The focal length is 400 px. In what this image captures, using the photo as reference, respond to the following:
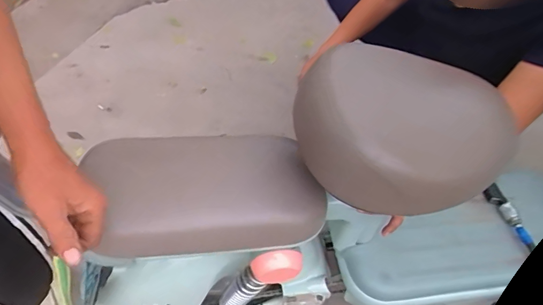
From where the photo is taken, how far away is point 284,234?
521mm

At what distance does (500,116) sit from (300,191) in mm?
265

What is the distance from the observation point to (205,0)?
5.725 feet

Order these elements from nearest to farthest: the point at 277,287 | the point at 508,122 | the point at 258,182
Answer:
1. the point at 508,122
2. the point at 258,182
3. the point at 277,287

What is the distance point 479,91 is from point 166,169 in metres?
0.42

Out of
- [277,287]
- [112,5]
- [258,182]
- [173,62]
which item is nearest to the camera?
[258,182]

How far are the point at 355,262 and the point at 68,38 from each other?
1.67m

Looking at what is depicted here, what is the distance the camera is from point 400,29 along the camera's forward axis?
100.7 centimetres

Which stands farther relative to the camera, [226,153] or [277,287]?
[277,287]

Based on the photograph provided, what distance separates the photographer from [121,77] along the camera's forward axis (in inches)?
59.04

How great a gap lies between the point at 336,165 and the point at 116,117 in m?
1.15

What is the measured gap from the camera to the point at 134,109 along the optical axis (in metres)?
1.42

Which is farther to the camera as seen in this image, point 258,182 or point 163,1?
point 163,1

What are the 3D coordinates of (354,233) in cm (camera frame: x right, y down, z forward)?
(15.5, 15.1, 74.1)

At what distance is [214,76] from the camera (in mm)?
1527

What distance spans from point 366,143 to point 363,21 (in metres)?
0.83

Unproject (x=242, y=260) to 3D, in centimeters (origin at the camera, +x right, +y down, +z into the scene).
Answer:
(-4.8, 18.2, 66.6)

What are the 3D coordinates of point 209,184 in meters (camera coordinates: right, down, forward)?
(-0.087, 0.045, 0.556)

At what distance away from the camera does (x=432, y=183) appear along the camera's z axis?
0.41 m

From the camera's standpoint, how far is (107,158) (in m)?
0.52

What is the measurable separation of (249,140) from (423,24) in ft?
1.89

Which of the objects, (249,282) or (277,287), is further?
(277,287)

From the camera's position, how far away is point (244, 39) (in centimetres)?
159.7
